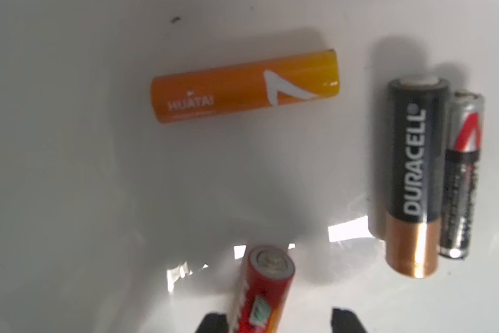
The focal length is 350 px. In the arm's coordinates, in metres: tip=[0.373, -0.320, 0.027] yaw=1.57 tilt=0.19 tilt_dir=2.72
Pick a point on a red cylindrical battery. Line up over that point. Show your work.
Red cylindrical battery: pixel (270, 269)
Spot straight below the gripper: (280, 314)
Offset right in the picture ≈ -0.003 m
Offset up in the picture ≈ 0.012 m
Picture right, in the arm's axes = (cos(yaw), sin(yaw)) = (cos(1.57), sin(1.57)) = (0.001, 1.000)
Picture up, in the arm's axes = (-sin(yaw), cos(yaw)) = (-1.000, 0.001)
Move = offset right × picture right + offset up × picture up = -0.003 × (0.001, 1.000) + 0.012 × (-1.000, 0.001) = (-0.012, -0.003) m
Goal = tip + move = (0.373, -0.320) + (-0.012, -0.003) = (0.361, -0.323) m
Distance to move = √((-0.012)² + (-0.003)²) = 0.012 m
Already lined up (within 0.02 m)? 0.012 < 0.02, so yes
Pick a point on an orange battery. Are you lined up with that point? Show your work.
Orange battery: pixel (291, 79)
Spot straight below the gripper: (280, 314)
Offset right in the picture ≈ 0.003 m
Offset up in the picture ≈ 0.060 m
Picture right, in the arm's axes = (cos(yaw), sin(yaw)) = (cos(1.57), sin(1.57)) = (0.001, 1.000)
Picture up, in the arm's axes = (-sin(yaw), cos(yaw)) = (-1.000, 0.001)
Move = offset right × picture right + offset up × picture up = 0.003 × (0.001, 1.000) + 0.060 × (-1.000, 0.001) = (-0.060, 0.003) m
Goal = tip + move = (0.373, -0.320) + (-0.060, 0.003) = (0.313, -0.317) m
Distance to move = √((-0.060)² + 0.003²) = 0.060 m
Lined up (within 0.02 m)? 0.060 ≥ 0.02, so no
